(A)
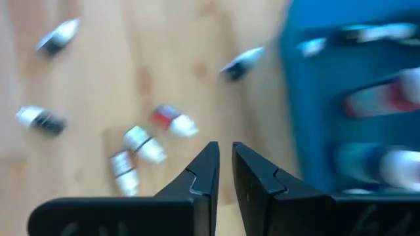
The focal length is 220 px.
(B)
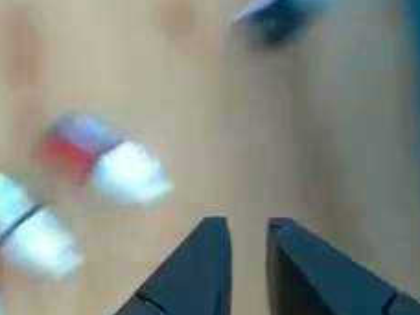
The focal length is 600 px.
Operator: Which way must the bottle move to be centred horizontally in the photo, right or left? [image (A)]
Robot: right
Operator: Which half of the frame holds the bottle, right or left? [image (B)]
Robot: left
